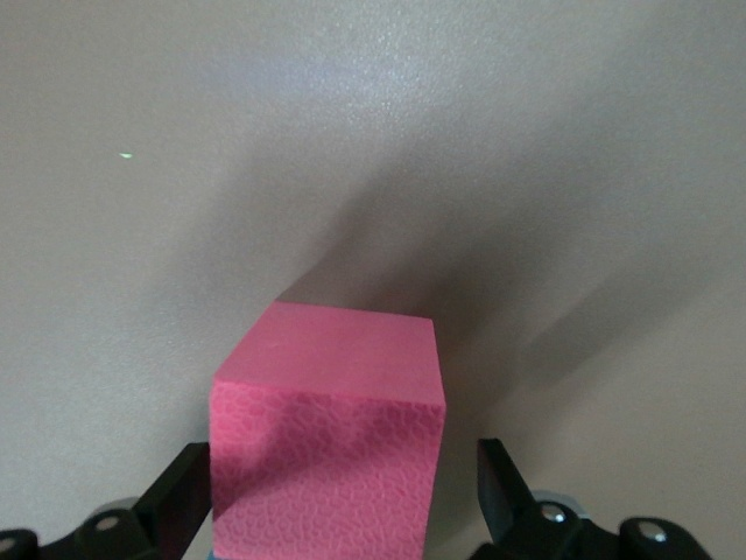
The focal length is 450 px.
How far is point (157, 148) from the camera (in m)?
0.152
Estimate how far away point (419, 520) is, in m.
0.122
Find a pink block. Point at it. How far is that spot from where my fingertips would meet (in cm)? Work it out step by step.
Where the fingertips would meet: at (346, 446), depth ≈ 16.4 cm
Pink block: at (328, 403), depth ≈ 11.2 cm
Forward = object depth - fingertip depth = 11.2 - 16.4 = -5.2 cm
Right of the fingertips ≈ -0.1 cm
Down from the fingertips ≈ -3.0 cm
Total distance = √(forward² + right² + down²) = √((-5.2)² + (-0.1)² + (-3.0)²) = 6.0 cm
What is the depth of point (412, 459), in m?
0.116
